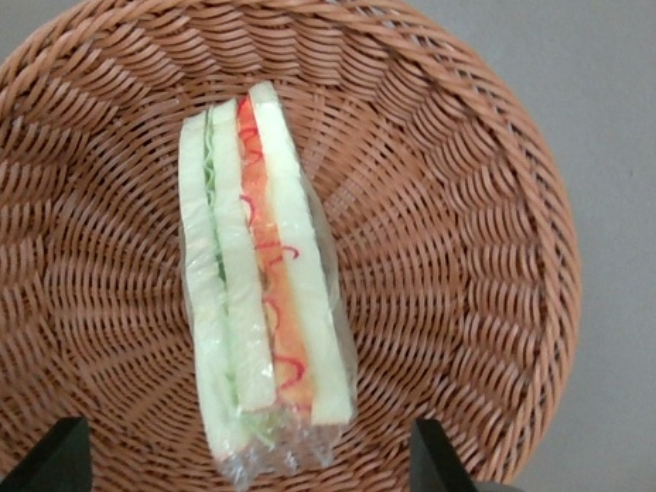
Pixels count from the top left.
Should you shift left or right to be lined up with the round reddish-brown wicker basket at x=51, y=272?
Left.
Depth to the round reddish-brown wicker basket at x=51, y=272, please.
~11.2 inches.
In the gripper's camera frame: up or down to point at the round reddish-brown wicker basket at x=51, y=272?
Up.
